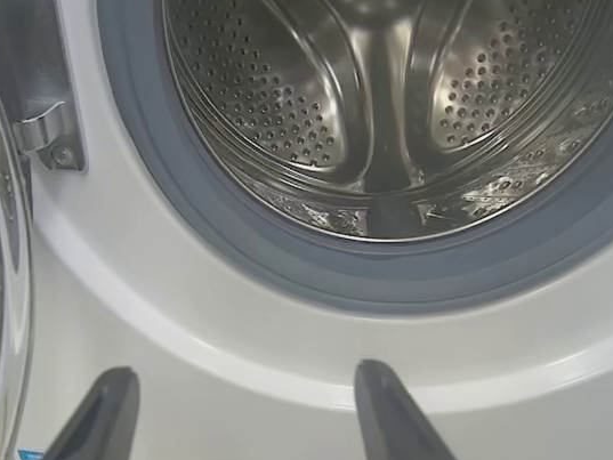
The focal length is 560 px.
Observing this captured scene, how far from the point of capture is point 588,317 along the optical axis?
0.37 m

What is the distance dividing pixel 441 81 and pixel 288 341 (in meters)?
0.36

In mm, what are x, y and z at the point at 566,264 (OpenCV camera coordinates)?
(157, 21, 355)

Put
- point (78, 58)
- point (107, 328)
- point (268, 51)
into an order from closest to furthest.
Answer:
point (78, 58)
point (107, 328)
point (268, 51)

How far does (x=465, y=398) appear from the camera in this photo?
40.2 centimetres

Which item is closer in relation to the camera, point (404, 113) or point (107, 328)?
point (107, 328)

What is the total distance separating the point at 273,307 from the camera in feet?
1.23

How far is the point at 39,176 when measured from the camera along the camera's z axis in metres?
0.32

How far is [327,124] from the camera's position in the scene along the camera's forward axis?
2.090 ft

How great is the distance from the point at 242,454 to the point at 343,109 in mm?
376

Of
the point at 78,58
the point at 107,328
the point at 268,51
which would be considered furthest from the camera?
the point at 268,51

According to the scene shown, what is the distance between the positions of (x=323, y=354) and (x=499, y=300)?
12.2 cm

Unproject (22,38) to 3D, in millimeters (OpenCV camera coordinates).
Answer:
(-131, -89, 258)

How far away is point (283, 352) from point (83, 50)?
0.23m

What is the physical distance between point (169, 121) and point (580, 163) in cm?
24.0

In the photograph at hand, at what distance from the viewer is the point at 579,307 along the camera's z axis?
371mm

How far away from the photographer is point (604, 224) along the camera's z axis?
33.9 centimetres

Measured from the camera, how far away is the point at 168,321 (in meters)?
0.38

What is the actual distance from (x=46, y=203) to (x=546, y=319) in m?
0.32

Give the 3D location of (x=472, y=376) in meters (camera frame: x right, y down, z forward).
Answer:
(0.116, 0.104, 0.403)

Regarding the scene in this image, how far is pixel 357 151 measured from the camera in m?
0.65

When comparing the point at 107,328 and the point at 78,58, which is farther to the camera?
the point at 107,328
